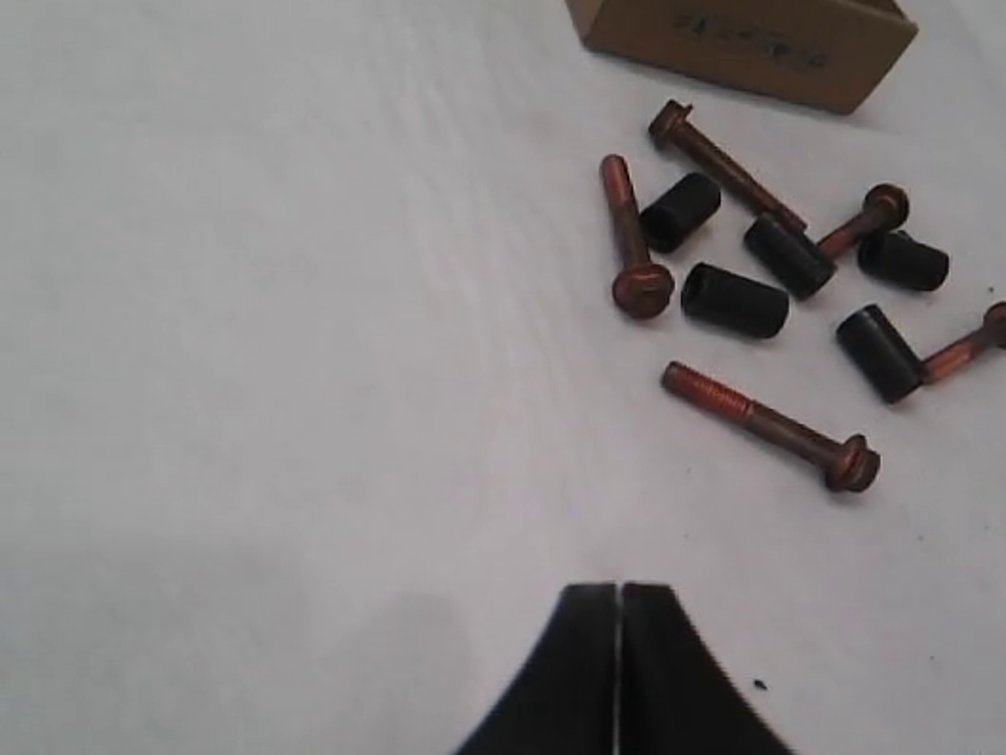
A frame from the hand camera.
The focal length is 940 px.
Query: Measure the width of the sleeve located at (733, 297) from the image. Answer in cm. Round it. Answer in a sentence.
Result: The true width of the sleeve located at (733, 297) is 2 cm.
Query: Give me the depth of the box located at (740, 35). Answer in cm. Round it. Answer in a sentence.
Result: Along the camera's viewing axis, the box located at (740, 35) is 39 cm out.
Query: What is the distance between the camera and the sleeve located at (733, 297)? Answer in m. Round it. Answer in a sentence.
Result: Relative to the camera, the sleeve located at (733, 297) sits at a depth of 0.32 m.
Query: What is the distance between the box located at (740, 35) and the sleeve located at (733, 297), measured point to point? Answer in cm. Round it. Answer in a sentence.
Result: A straight line from the box located at (740, 35) to the sleeve located at (733, 297) would be 14 cm long.
